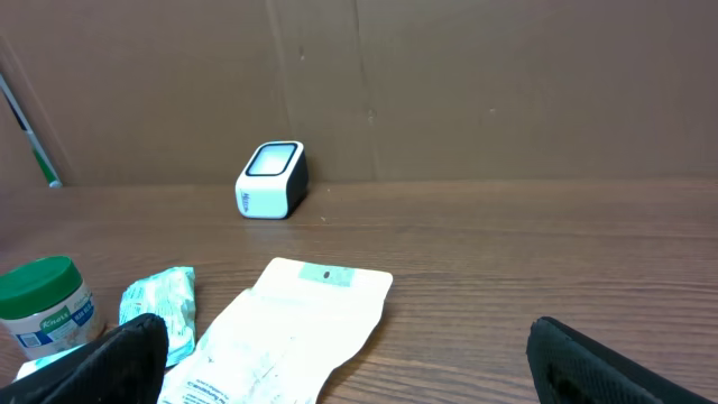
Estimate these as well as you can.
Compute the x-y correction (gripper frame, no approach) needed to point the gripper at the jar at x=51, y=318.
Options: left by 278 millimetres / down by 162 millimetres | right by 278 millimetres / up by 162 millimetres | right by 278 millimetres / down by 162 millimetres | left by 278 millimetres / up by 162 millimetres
left by 278 millimetres / down by 162 millimetres
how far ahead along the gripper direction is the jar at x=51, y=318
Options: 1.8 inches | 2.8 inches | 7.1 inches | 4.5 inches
7.1 inches
